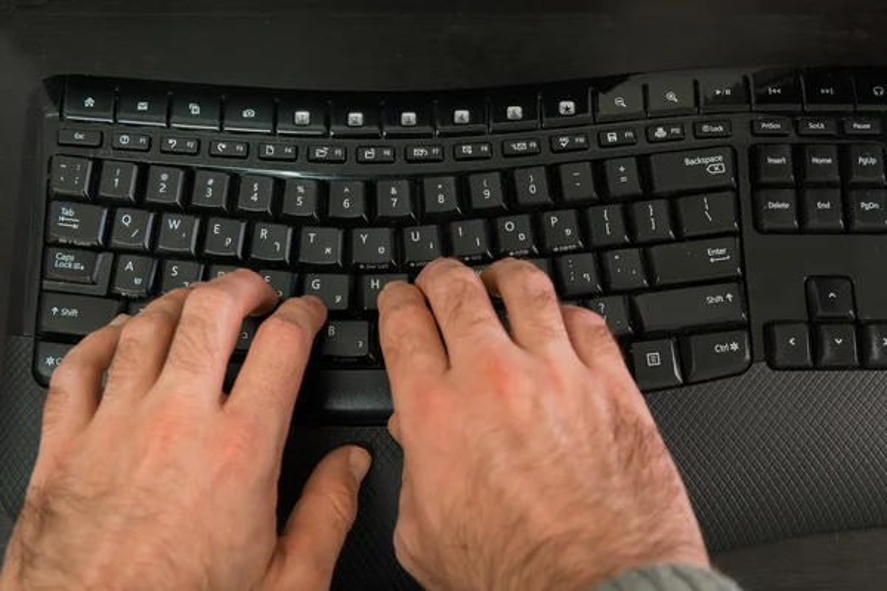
Input: What's the distance from my viewpoint to the enter key at (x=695, y=262)? Measure in centimeters. Format: JSON
Output: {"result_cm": 53.6}
Input: Estimate how far from the lens the shift key at (x=689, y=308) is. Measure in centimeters. Format: JSON
Output: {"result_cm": 53.1}
Input: So how far away from us is point (x=670, y=247) in this picture? Measure in centimeters. Format: JSON
Output: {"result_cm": 53.7}
Input: Not the pixel distance, the real one: how far is the enter key at (x=695, y=262) from the shift key at (x=689, y=308)? Measure in centimeters. Format: JSON
Output: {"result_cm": 2.0}
Input: How distant is point (x=235, y=308) from point (x=515, y=441)? Measure in centimeters. Format: JSON
Output: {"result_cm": 12.2}
Input: How far is point (x=213, y=120) from point (x=670, y=247)? Measure in centimeters. Format: JSON
Output: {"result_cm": 20.0}
